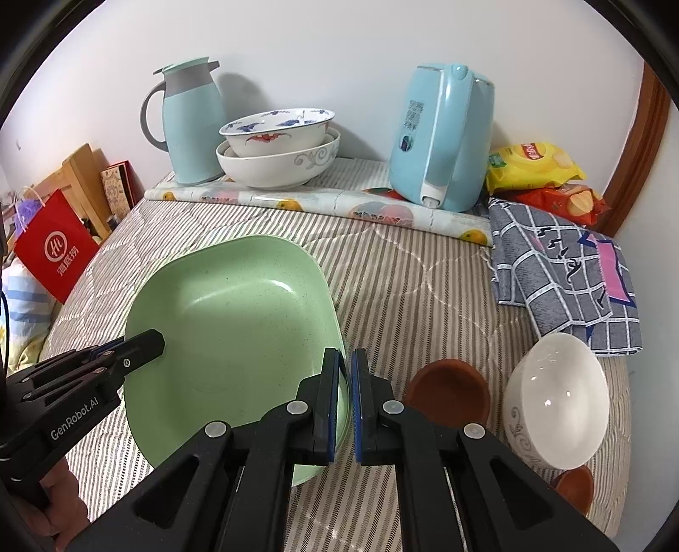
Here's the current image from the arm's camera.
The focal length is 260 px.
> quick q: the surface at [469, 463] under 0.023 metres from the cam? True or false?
false
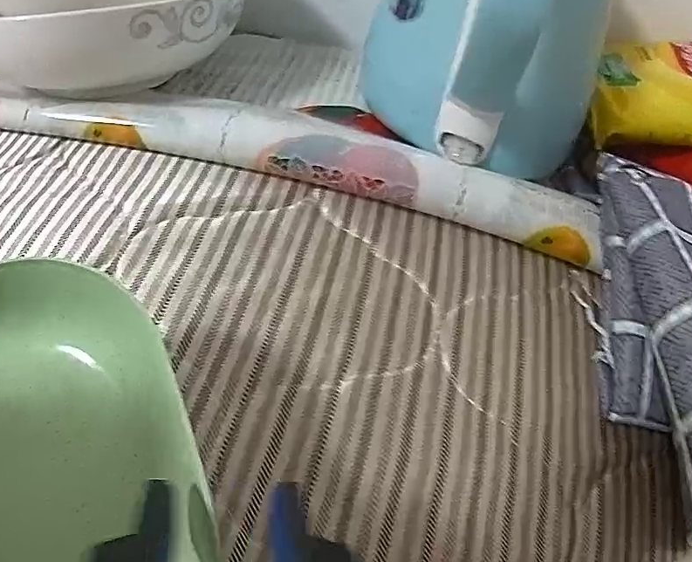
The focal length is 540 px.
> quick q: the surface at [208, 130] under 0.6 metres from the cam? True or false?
true
